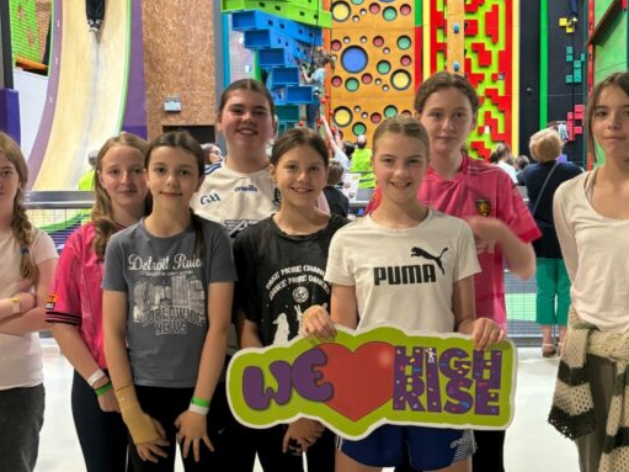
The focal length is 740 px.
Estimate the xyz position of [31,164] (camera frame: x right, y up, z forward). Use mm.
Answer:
(-3151, 796, 8315)

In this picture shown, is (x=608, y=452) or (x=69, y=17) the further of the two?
(x=69, y=17)

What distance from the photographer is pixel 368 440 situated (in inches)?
68.8

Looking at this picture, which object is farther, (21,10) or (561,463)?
(21,10)

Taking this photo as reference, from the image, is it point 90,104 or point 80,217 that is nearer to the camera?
point 80,217

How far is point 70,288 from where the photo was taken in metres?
1.94

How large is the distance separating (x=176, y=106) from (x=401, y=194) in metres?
7.80

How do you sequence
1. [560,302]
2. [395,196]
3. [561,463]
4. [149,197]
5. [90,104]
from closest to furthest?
1. [395,196]
2. [149,197]
3. [561,463]
4. [560,302]
5. [90,104]

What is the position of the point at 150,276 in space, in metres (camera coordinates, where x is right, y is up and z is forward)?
(-0.40, -0.10, 1.80)

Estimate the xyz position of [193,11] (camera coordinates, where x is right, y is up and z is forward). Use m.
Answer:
(-1.50, 2.79, 9.20)

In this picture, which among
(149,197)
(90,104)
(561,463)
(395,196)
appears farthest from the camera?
(90,104)

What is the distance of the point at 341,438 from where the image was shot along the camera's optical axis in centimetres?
178

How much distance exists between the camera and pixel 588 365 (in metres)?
1.89

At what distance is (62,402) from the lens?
13.3 feet

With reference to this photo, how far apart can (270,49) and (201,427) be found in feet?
14.8

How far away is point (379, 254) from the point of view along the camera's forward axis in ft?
5.60

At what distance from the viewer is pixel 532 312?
5716 mm

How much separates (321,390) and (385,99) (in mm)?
10185

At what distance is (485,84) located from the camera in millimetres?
11531

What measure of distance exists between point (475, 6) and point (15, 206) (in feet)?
34.0

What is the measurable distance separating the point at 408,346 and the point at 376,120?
33.3 feet

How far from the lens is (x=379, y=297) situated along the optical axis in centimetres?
170

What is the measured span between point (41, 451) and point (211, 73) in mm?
6586
